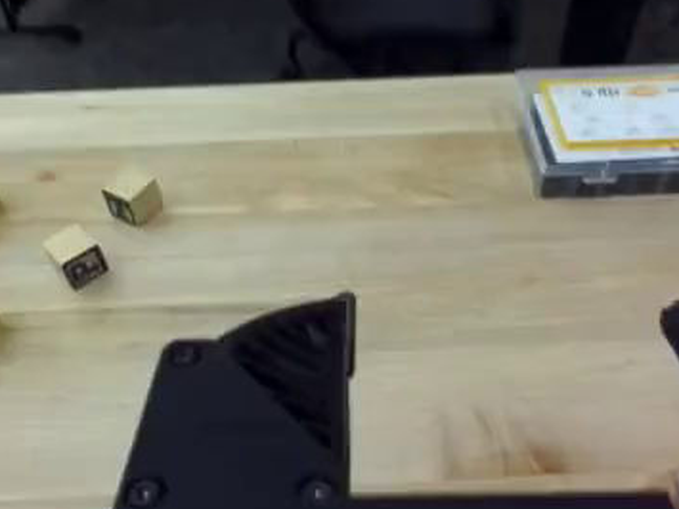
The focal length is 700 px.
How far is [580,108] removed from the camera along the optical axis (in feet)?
1.876

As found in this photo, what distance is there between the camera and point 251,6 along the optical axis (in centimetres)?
268.8

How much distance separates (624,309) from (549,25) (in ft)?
6.470

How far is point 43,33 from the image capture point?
2608 millimetres

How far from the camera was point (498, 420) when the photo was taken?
0.425 metres

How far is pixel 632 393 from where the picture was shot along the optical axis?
1.420 feet

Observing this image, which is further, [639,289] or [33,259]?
[33,259]

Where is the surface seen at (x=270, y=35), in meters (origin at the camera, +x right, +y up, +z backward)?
(-0.249, 0.797, -2.535)

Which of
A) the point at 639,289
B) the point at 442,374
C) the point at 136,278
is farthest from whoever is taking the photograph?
the point at 136,278

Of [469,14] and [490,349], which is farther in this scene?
[469,14]

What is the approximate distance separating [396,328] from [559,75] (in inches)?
11.59

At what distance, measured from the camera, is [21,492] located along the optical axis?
409 millimetres

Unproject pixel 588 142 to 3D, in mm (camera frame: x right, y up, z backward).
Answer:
(196, 88, -544)

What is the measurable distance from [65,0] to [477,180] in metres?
2.677

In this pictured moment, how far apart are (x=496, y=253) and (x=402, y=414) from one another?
15.3cm

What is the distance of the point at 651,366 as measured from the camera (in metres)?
0.445

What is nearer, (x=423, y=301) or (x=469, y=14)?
(x=423, y=301)

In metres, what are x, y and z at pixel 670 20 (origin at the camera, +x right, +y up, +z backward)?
(1.159, 0.820, -2.405)

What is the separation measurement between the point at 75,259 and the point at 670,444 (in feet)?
1.370

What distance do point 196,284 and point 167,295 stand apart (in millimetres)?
22

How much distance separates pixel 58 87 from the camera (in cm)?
237.0

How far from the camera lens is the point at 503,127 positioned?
0.621 meters

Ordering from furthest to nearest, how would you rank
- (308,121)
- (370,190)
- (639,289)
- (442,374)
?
(308,121)
(370,190)
(639,289)
(442,374)
